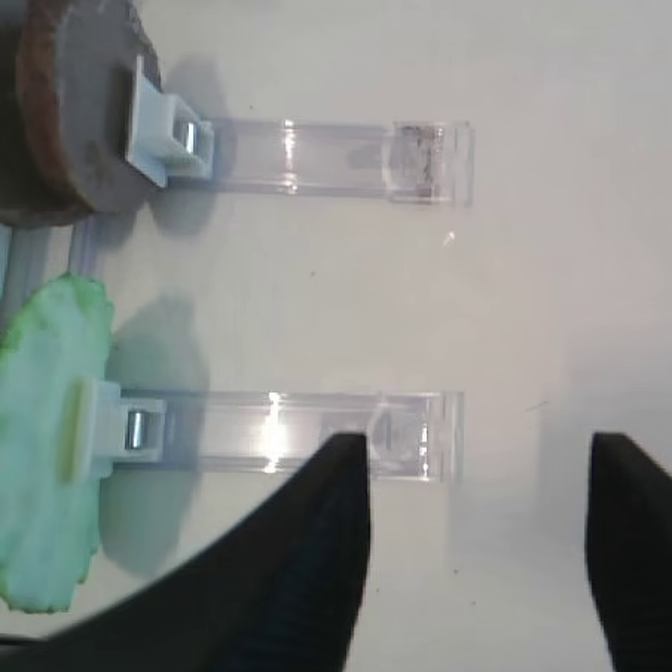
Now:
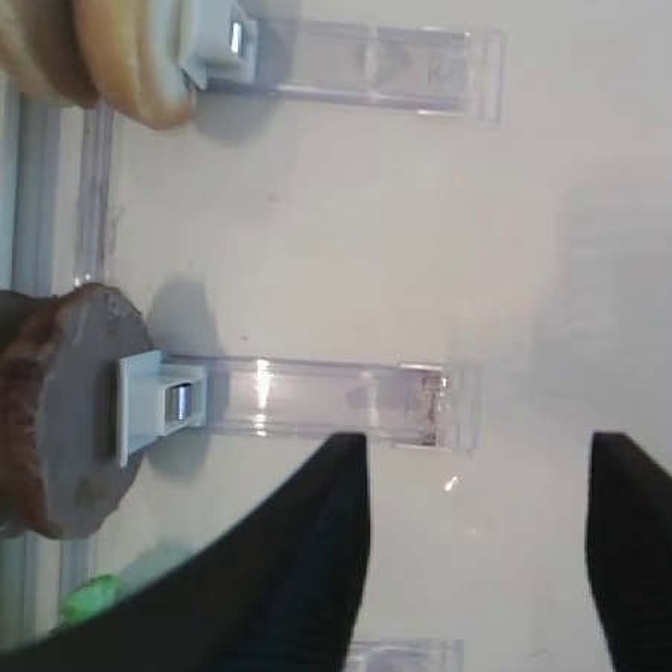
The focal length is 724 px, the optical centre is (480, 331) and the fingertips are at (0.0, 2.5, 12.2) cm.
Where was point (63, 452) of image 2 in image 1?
[78, 91]
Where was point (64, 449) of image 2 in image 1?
[80, 91]
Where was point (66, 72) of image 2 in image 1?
out of view
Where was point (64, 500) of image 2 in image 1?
[75, 140]
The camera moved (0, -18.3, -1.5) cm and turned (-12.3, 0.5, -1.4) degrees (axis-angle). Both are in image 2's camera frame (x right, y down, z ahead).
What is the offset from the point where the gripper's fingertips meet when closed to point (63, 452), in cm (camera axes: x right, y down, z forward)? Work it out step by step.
Same point in image 1: (78, 91)
Lens distortion: small
Corrected for the turn = (78, 91) rotated by (12.3, -0.5, 1.4) degrees = (35, -111)
Parallax in y = -111 - 452 = -563 px
Pixels from centre = -111 - 331 = -442 px
Depth = (focal length * move down - pixels from centre * move ahead) / parallax = (724 * (-18.3) - (-442) * (-1.5)) / (-563) = (-13249.2 - 663) / (-563) = -13912.2 / (-563) = 24.7 cm
Right of the camera = (x - centre x) * depth / focal length = (63 - 480) * 24.7 / 724 = -14.2 cm
Down from the camera = (y - centre y) * depth / focal length = (452 - 331) * 24.7 / 724 = 4.1 cm
From the fingertips = (right, down, depth) - fingertips = (-14.2, 4.1, 24.7) - (0.0, 2.5, 12.2) = (-14.2, 1.6, 12.5) cm
Between the fingers? no
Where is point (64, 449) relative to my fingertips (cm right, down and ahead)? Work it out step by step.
Same point in image 1: (80, 91)
Lens distortion: small
Corrected for the turn = (80, 91) rotated by (12.3, -0.5, 1.4) degrees = (38, -111)
Parallax in y = -111 - 449 = -560 px
Pixels from centre = -111 - 331 = -442 px
Depth = (focal length * move down - pixels from centre * move ahead) / parallax = (724 * (-18.3) - (-442) * (-1.5)) / (-560) = (-13249.2 - 663) / (-560) = -13912.2 / (-560) = 24.8 cm
Right of the camera ≈ -14.1 cm
Down from the camera ≈ 4.0 cm
From the fingertips = (right, down, depth) - fingertips = (-14.1, 4.0, 24.8) - (0.0, 2.5, 12.2) = (-14.1, 1.5, 12.6) cm
Between the fingers? no
